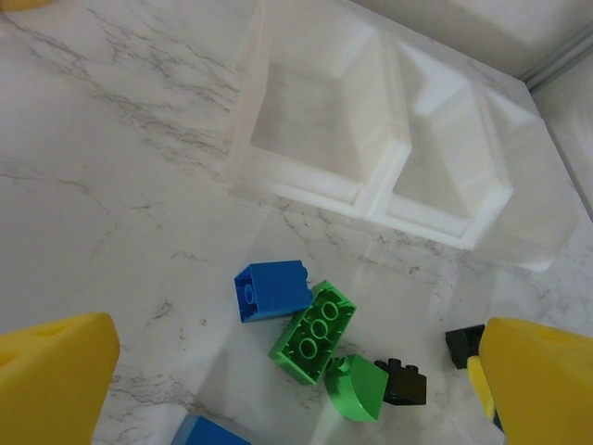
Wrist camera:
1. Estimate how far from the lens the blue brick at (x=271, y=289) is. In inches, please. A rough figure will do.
Around 9in.
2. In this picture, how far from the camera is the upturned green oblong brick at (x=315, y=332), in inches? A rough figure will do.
Close to 10in.
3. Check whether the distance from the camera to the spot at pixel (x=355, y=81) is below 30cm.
no
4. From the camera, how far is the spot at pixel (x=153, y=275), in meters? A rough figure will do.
The camera is 0.23m from the spot at pixel (x=153, y=275).
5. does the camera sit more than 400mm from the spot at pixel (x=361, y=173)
no
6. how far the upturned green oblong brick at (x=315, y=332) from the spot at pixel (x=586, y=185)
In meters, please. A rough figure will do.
That's roughly 0.63m.
